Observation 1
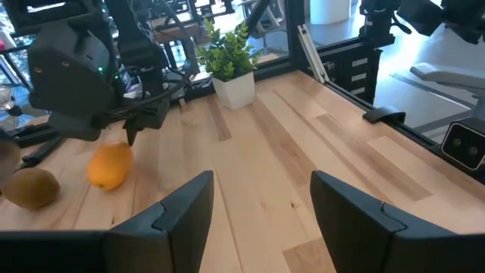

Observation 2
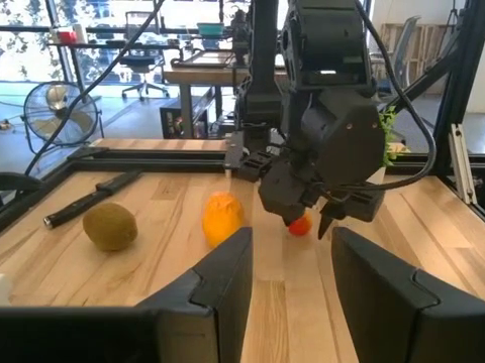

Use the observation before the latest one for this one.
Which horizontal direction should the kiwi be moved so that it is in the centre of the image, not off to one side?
right
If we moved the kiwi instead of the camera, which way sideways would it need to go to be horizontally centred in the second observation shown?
right
